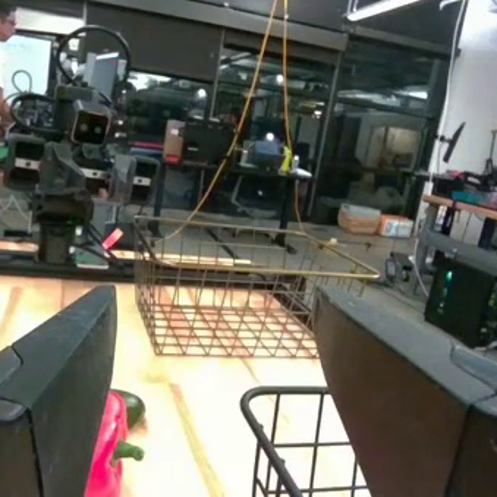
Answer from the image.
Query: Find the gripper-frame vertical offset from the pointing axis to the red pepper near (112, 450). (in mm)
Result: 179 millimetres down
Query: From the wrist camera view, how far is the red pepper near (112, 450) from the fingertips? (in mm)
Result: 230 millimetres
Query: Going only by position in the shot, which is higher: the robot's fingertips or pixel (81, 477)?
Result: the robot's fingertips
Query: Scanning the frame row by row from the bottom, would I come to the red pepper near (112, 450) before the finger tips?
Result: yes
